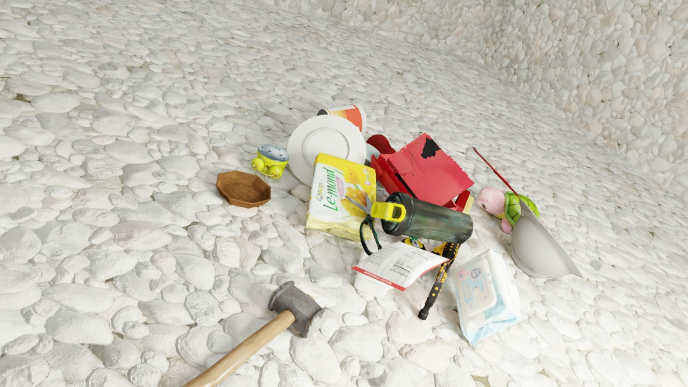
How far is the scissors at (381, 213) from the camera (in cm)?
108.4
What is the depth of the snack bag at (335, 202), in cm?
117.3
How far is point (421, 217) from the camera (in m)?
1.031
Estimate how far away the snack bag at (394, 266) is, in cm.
96.2
